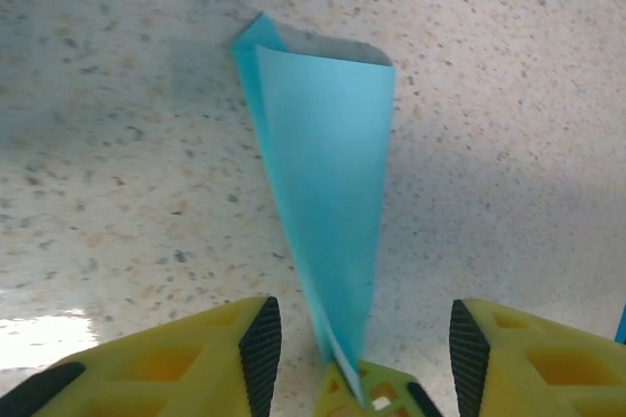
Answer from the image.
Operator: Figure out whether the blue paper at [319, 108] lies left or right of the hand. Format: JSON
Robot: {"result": "left"}
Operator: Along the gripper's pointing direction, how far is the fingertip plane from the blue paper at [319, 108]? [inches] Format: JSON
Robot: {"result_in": 3.9}
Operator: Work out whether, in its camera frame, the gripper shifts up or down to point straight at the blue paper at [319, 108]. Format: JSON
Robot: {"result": "up"}
